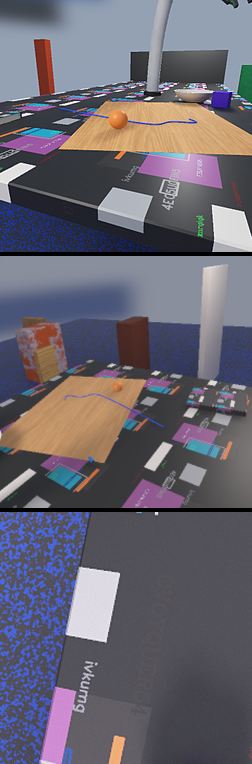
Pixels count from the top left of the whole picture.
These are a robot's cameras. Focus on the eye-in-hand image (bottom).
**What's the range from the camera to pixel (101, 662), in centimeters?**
51.0 centimeters

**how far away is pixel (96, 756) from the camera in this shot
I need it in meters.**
0.504 meters

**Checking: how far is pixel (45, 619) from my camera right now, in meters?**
1.292 meters

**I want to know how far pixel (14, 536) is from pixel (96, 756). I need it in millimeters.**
889 millimeters

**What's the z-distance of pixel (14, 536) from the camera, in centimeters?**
131.8 centimeters

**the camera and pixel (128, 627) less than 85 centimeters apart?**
Yes

